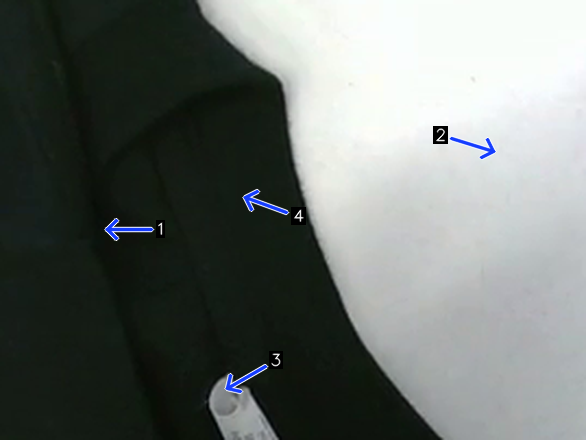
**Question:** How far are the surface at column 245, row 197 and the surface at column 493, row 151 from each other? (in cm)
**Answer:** 4.6 centimeters

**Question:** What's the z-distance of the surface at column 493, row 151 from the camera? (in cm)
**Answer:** 16.6 centimeters

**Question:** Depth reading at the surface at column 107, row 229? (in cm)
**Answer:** 15.2 centimeters

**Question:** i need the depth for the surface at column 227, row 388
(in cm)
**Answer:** 15.7 centimeters

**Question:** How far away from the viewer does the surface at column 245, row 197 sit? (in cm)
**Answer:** 15.6 centimeters

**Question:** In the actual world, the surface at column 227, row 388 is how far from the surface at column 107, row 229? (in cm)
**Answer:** 3.7 centimeters

